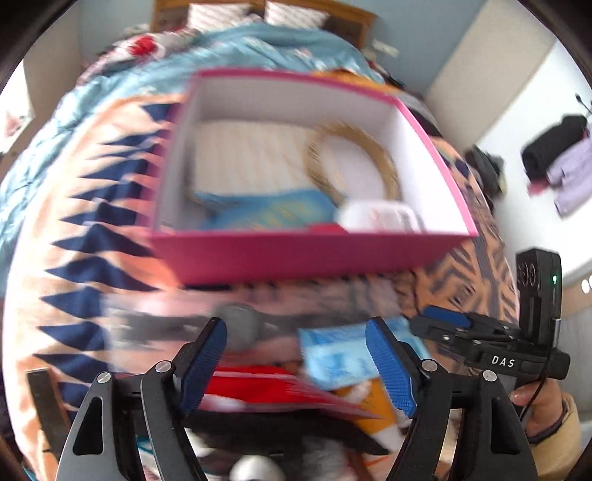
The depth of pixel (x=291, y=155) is 27.4 centimeters.
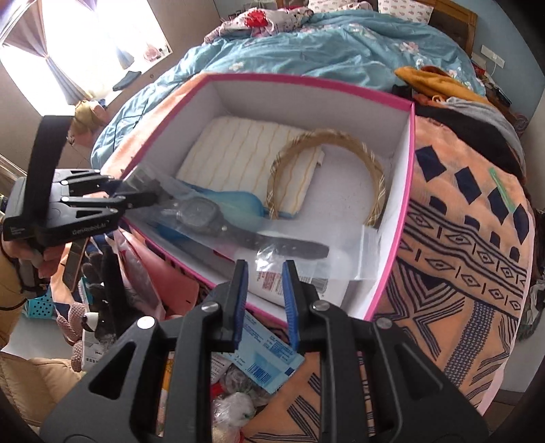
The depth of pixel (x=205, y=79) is 26.7 centimeters.
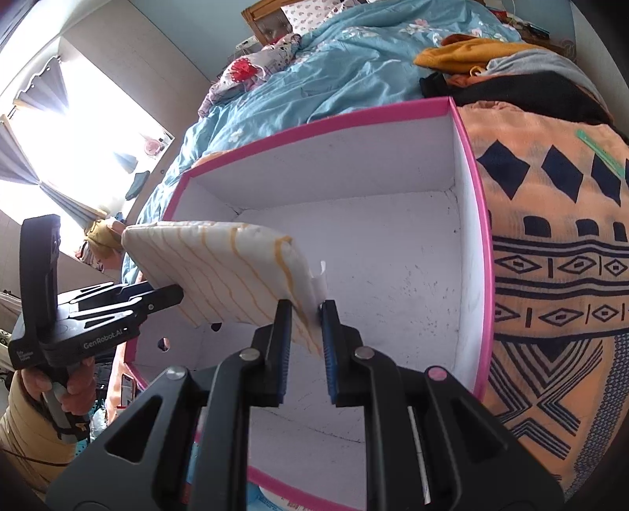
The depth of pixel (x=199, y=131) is 96.8 centimeters.
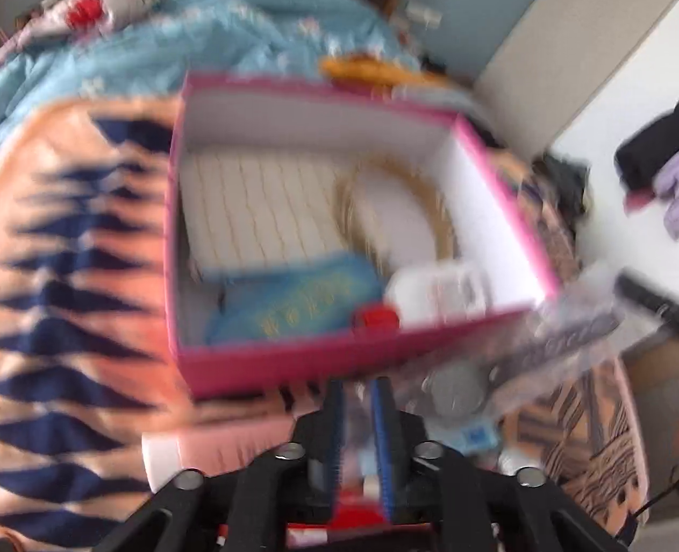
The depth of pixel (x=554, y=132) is 146.9 centimeters.
